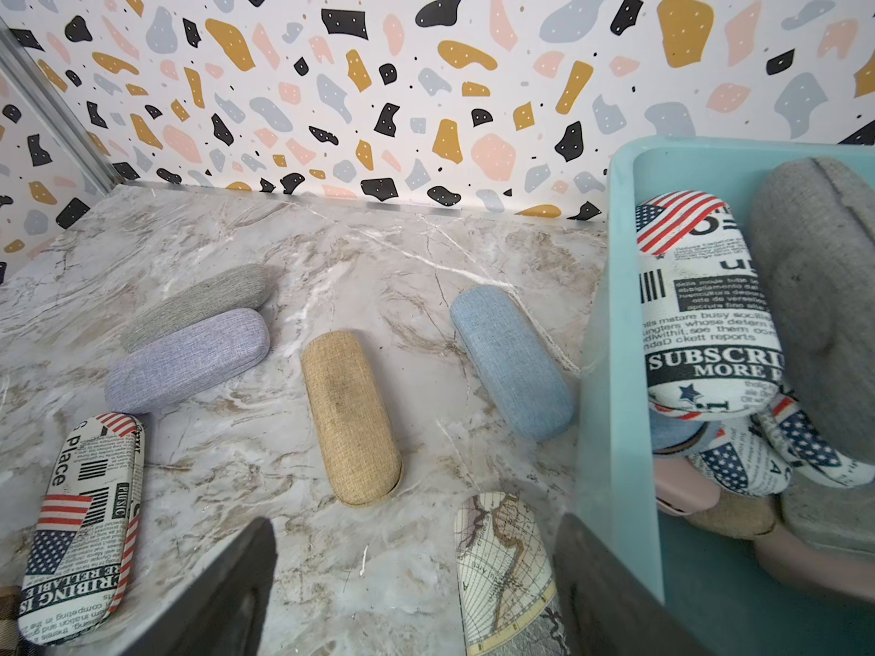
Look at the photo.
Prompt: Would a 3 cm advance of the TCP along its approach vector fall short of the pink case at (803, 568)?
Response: Yes.

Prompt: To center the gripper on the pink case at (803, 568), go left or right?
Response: That's right.

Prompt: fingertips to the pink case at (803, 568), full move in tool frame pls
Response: Go 22.5 cm right, 12.5 cm down and 7.2 cm forward.

